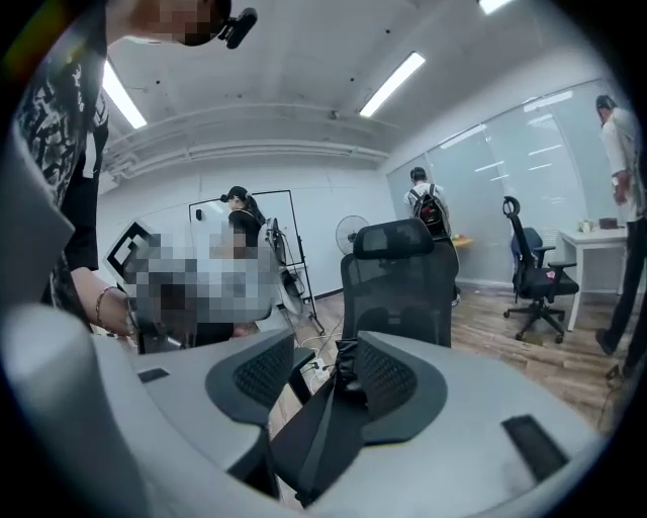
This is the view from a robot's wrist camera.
Comparing the point at x=383, y=166 and the point at x=226, y=139, the more distant object is the point at x=383, y=166.
Depth comparison of the point at x=379, y=140 and the point at x=239, y=143: the farther is the point at x=379, y=140.
In this image, the depth of the point at x=420, y=136 is roughly 7 ft.
Along the camera's viewing axis, the point at x=284, y=146 is 7 ft out.
The vector from the point at x=268, y=164 to the point at x=383, y=166 has a length of 9 ft.
The camera's distance to the point at x=268, y=164 comes out to 9 ft.
